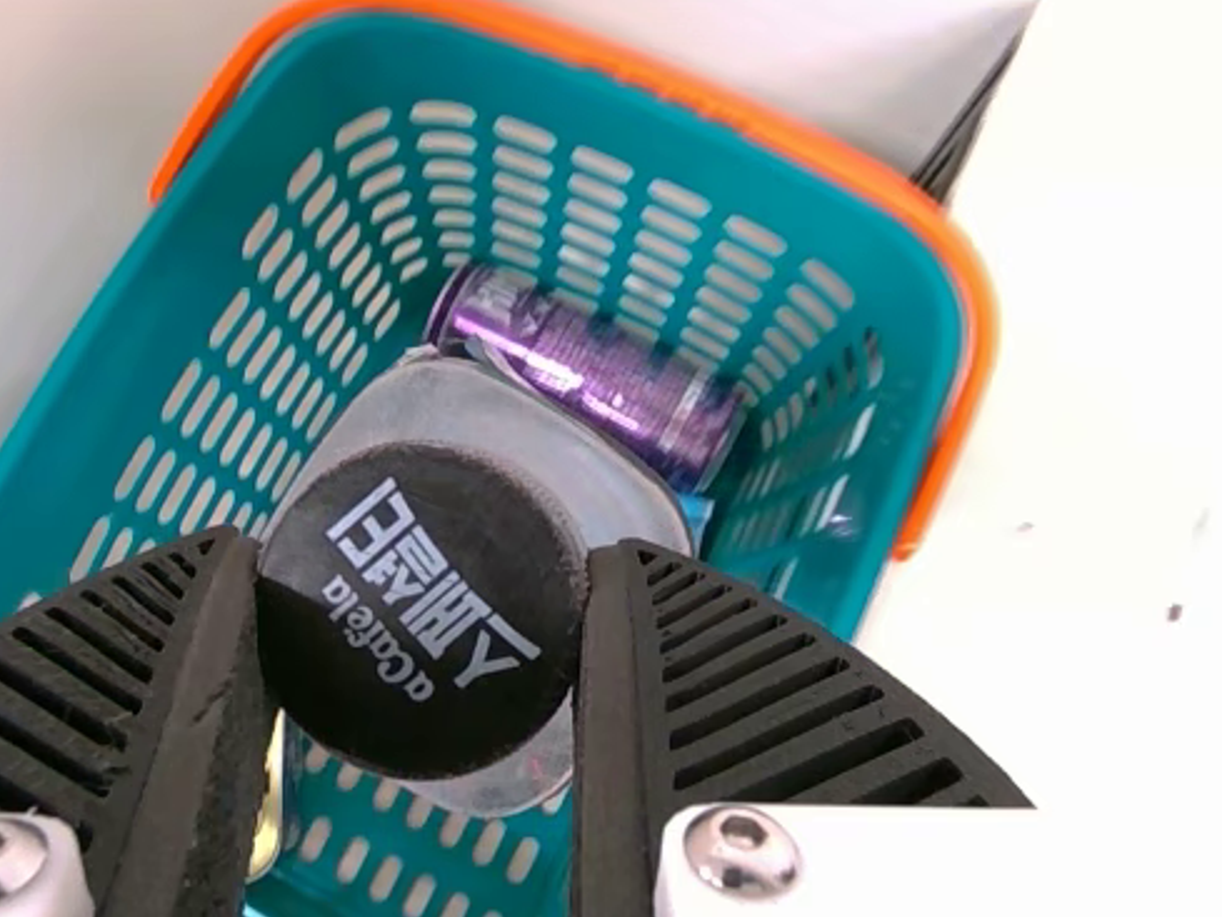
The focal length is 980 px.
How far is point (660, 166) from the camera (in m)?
0.38
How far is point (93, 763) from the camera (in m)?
0.08
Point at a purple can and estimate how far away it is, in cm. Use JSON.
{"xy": [655, 401], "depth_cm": 44.9}
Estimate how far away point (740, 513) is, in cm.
43.8
